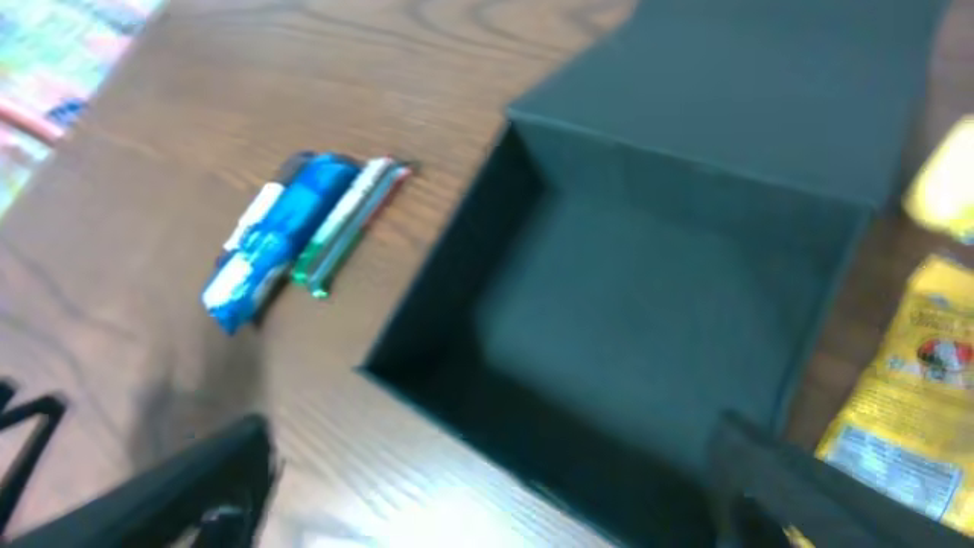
Taken left-right from the claw, the yellow packet at x=898, y=440 is located 7.2 in right.
